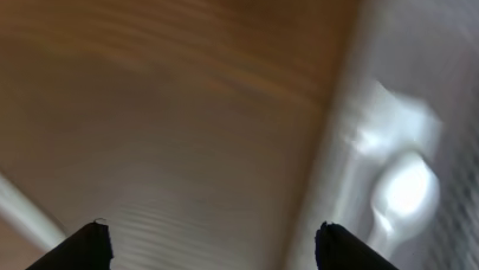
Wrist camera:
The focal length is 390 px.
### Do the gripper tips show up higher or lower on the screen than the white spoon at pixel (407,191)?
lower

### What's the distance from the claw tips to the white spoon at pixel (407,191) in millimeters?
292 millimetres

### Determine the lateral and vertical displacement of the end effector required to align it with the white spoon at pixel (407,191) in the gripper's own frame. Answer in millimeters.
171 millimetres to the right, 137 millimetres down

